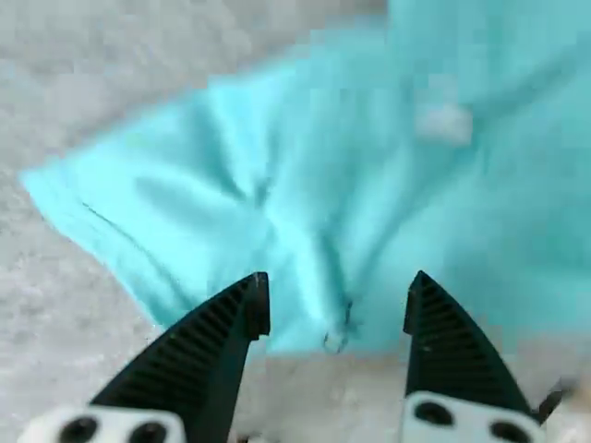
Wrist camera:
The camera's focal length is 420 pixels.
How far is point 240,182 from point 54,133, in millimeters? Roughly is fine.
=> 82 mm.
What's the 3D distance point 477,165 to point 549,205, in millimeters? Roughly is fine.
=> 42 mm.
what is distance between point 521,59 and point 240,252
Give it in millimeters. Roughly is fine.
=> 148 mm.
What is the depth value of point 477,165, in millimeters? Roughly is fine.
=> 190 mm.
